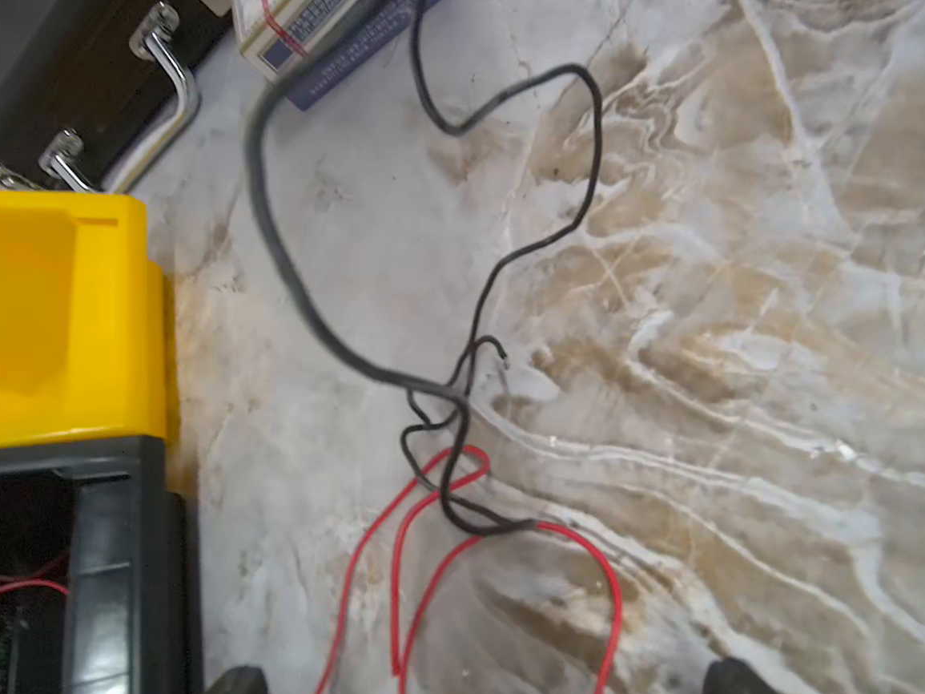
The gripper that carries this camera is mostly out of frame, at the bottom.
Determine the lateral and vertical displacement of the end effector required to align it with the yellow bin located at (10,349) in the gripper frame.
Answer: left 25.3 cm / down 2.6 cm
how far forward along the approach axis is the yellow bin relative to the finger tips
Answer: 20.1 cm
